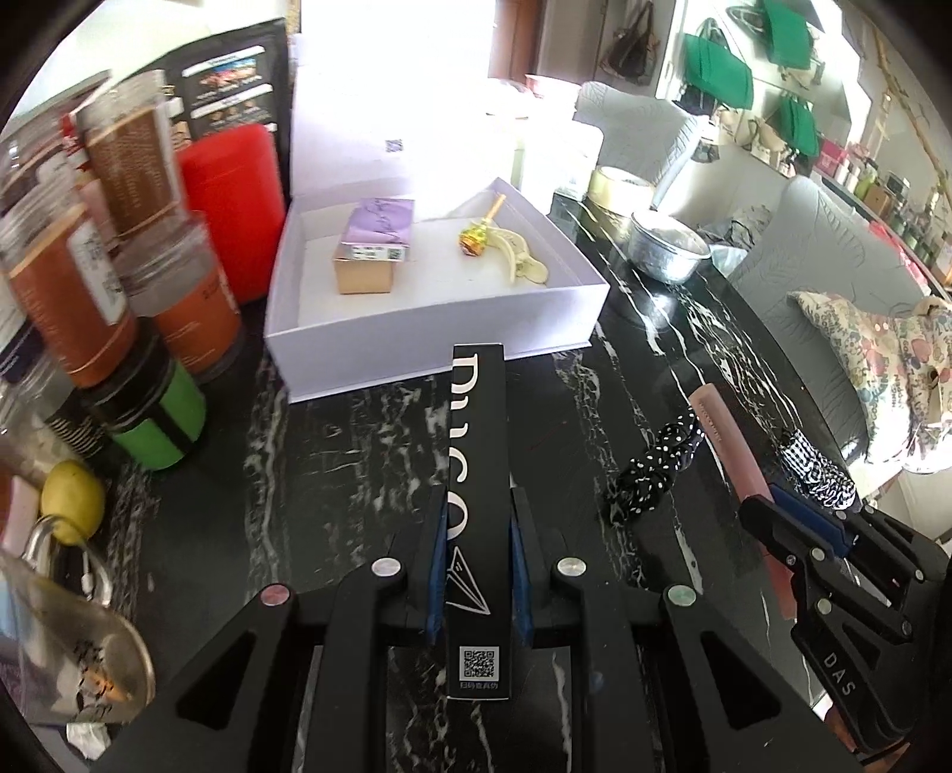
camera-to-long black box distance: 4 inches
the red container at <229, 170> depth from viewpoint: 7 inches
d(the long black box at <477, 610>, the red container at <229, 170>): 12 inches
